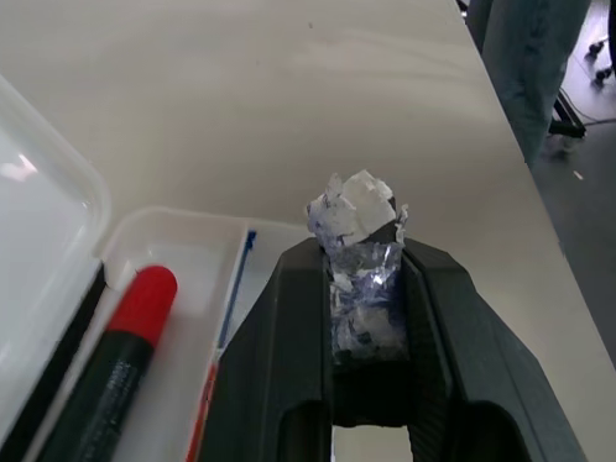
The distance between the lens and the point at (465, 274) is 0.08 m.
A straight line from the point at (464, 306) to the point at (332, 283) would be 0.02 m long.
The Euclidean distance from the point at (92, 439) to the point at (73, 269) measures 0.06 m.
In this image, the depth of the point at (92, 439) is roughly 0.15 m.
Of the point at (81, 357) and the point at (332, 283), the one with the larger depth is the point at (81, 357).
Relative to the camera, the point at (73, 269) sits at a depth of 0.18 m.
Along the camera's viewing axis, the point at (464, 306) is 0.07 m out.
